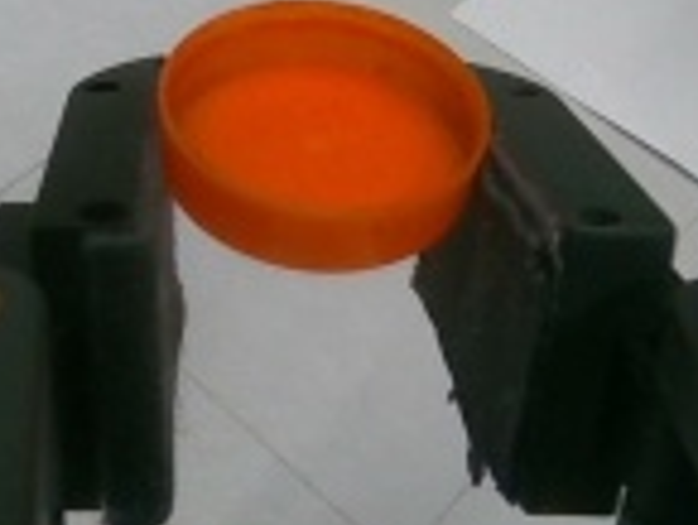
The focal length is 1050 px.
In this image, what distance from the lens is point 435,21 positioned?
221 millimetres

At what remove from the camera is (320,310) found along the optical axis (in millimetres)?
178

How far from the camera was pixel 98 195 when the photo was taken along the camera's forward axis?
8.0 cm

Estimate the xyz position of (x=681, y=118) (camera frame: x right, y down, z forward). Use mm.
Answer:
(65, -29, 217)

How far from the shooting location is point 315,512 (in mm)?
158

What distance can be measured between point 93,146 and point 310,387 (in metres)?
0.09

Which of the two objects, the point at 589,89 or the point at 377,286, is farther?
the point at 589,89

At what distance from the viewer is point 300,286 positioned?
0.18 m

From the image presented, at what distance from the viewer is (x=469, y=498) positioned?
0.16 meters

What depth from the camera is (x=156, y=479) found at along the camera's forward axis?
8.2 centimetres

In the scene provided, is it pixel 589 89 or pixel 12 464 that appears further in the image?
pixel 589 89

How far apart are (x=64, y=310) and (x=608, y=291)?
40mm

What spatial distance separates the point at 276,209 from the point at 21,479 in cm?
2.7

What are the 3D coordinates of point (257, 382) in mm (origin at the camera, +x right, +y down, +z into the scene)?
(-15, 19, 169)

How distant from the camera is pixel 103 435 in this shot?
0.08m

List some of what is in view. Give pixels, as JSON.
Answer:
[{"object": "round orange plastic cap", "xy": [320, 127]}]
